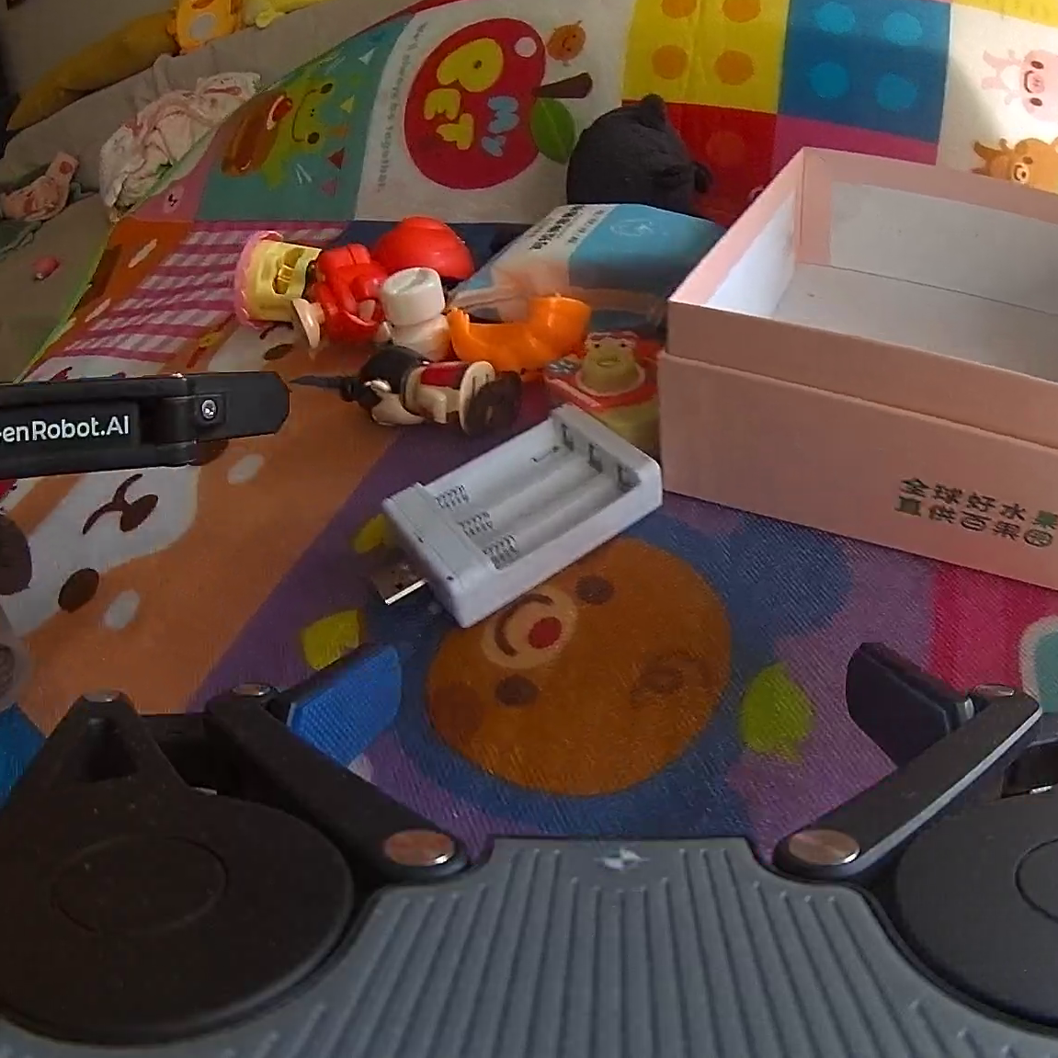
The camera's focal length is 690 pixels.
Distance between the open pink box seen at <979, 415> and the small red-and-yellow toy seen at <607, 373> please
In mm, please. 129mm
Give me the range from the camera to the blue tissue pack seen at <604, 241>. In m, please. 0.280m
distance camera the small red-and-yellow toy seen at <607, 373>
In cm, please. 24.3cm
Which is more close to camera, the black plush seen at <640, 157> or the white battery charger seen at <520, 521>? The white battery charger
